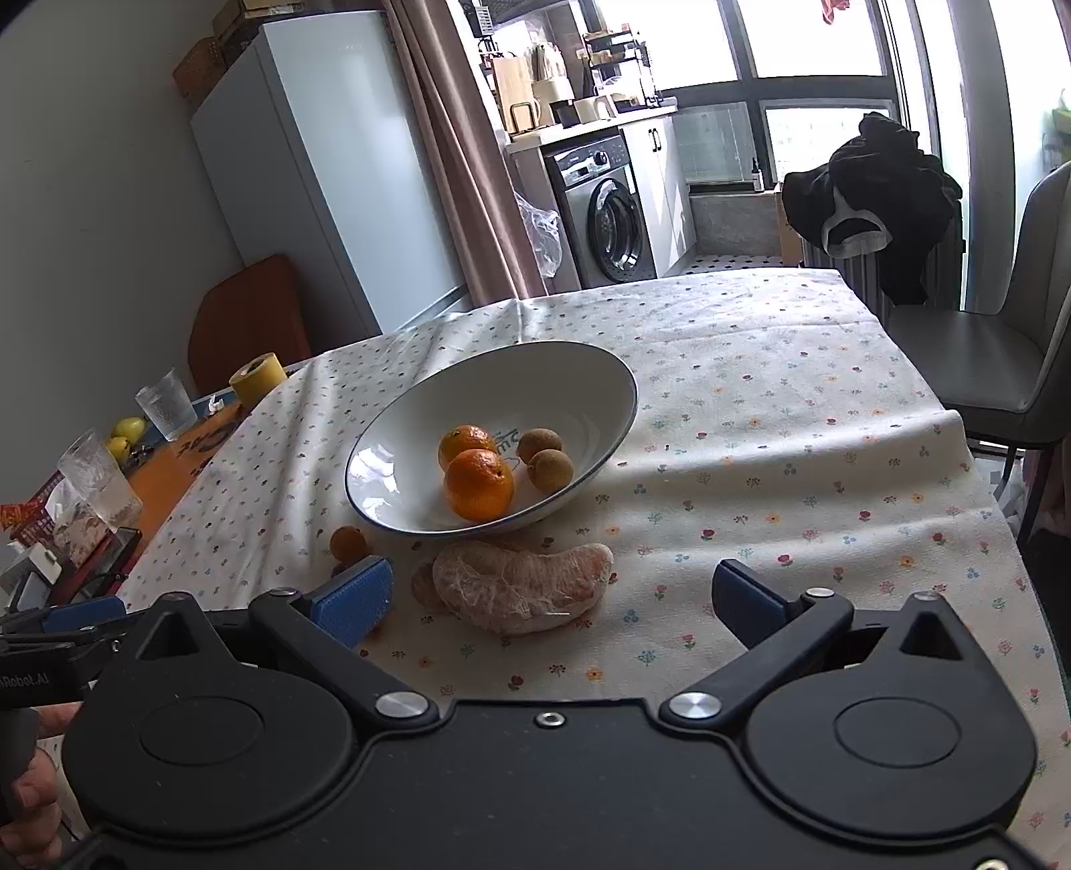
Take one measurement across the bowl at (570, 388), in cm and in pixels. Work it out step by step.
Real size ≈ 19.4 cm
Edge pixels: (355, 507), (633, 378)
Apparent size = √((633 − 355)² + (507 − 378)²) = 306 px
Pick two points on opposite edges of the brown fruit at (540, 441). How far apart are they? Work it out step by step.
Real size ≈ 2.8 cm
Edge pixels: (517, 452), (557, 434)
Apparent size = √((557 − 517)² + (452 − 434)²) = 44 px
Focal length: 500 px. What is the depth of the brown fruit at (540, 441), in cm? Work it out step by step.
Depth = focal length × real size ÷ apparent size = 500 × 2.8 ÷ 44 = 31.8 cm
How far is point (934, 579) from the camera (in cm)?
17.9
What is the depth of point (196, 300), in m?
1.139
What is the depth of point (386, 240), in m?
1.083
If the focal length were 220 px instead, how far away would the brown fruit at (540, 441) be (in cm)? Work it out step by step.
Depth = focal length × real size ÷ apparent size = 220 × 2.8 ÷ 44 = 14.0 cm
